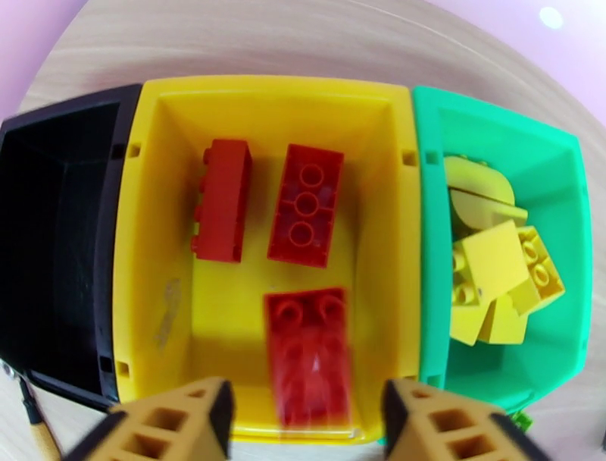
### Suppose the image were accidentally flipped left-to-right. On which side of centre would the green plastic bin near (539, 157) then be, left or right?
left

### Going by the picture, should the yellow open-top plastic bin near (190, 315) be shifted right or left to make it more off-centre?
left

### To move the yellow open-top plastic bin near (190, 315) farther from the middle of the picture, which way would it have to go, right or left?
left

